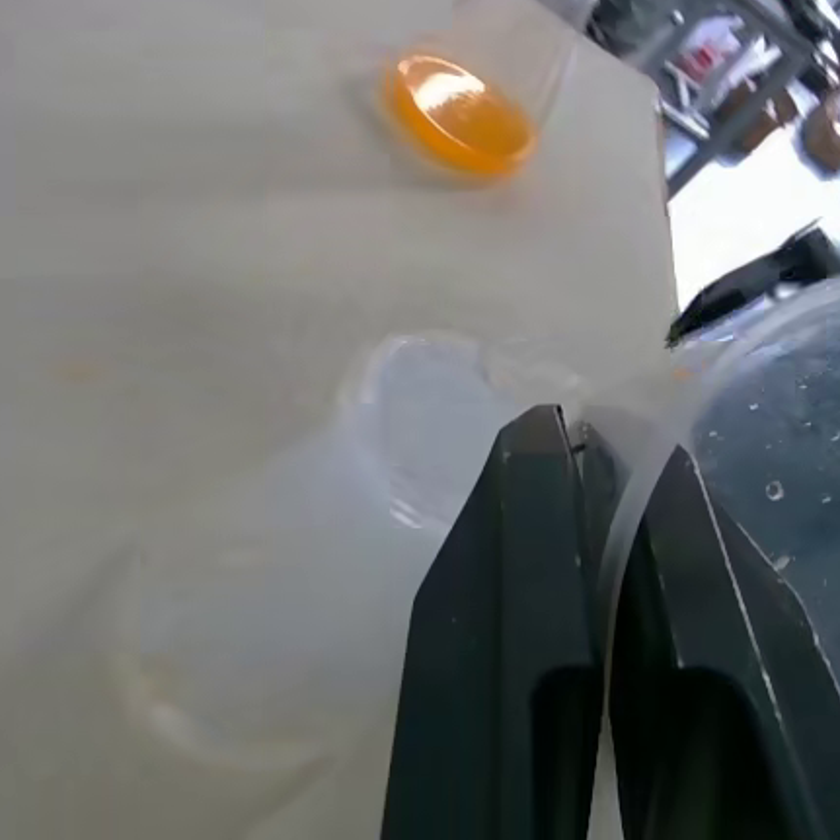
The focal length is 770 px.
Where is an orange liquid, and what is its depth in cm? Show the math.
Position in the image: (468, 127)
Edges: (388, 78), (525, 158)
Size in pixels = sqrt((525 - 388)**2 + (158 - 78)**2) = 159 px
Real size ~ 8.6 cm
Depth = focal length * real size / size in pixels = 770 * 8.6 / 159 = 41.6 cm
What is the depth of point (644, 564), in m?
0.065
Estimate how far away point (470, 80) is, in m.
0.451
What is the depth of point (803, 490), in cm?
12.2
